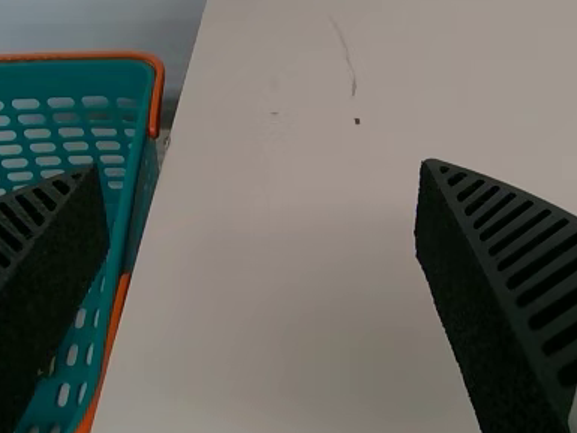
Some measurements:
> please estimate depth for the point at (29, 80)
Round it.
54 cm
> How long would a straight line from the point at (29, 80) to the point at (346, 146) be? Round it.
33 cm
> in the picture how much farther away the point at (152, 131) is than the point at (427, 331)
Round it.
14 cm
> What's the distance to the point at (343, 265) from the camera position? Round it.
34 cm
> Nearer to camera: the point at (481, 261), or the point at (297, 45)?
the point at (481, 261)
> How much distance separates the camera from the point at (346, 146)? Round it.
39 cm
> Compute the norm of the vector from the point at (481, 261) to the point at (427, 331). Round it.
23 cm
> Quick check: how far is the point at (297, 45) from the point at (152, 131)? Round it.
13 cm
